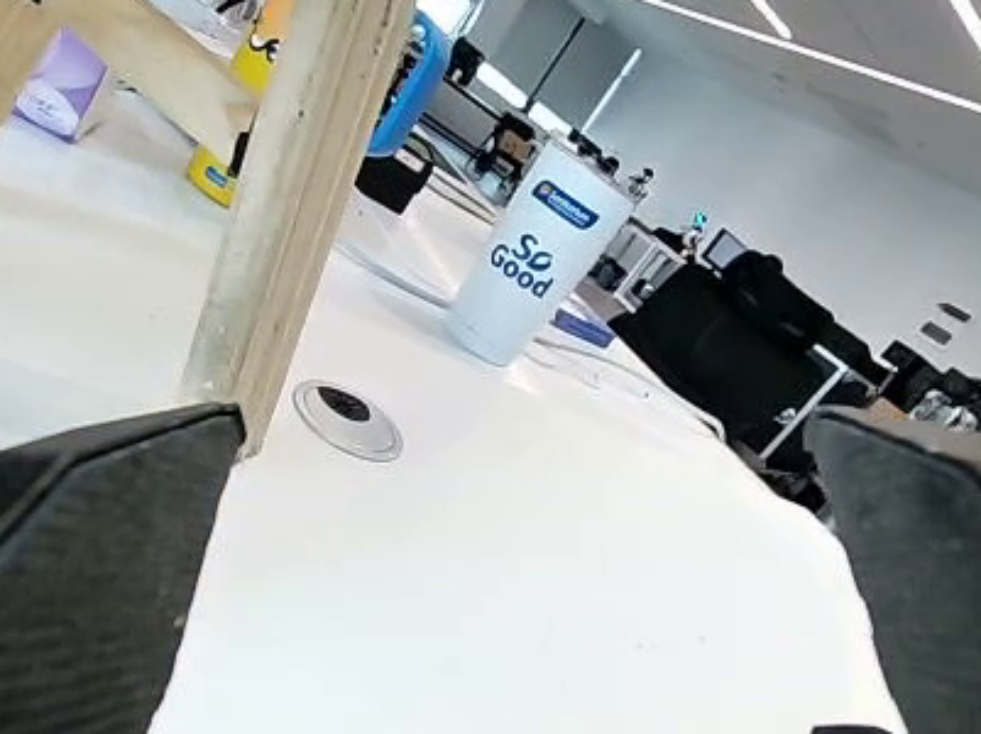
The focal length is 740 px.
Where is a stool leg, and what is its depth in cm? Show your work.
Position in the image: (319, 103)
Opposite edges: (264, 96), (370, 127)
Span in the image = √((370 - 264)² + (127 - 96)²) = 110 px
Real span ≈ 3.1 cm
Depth = focal length × real span / span in the image = 740 × 3.1 / 110 = 20.9 cm
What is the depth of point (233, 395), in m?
0.225
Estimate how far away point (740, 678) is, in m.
0.381
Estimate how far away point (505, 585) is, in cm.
31.2
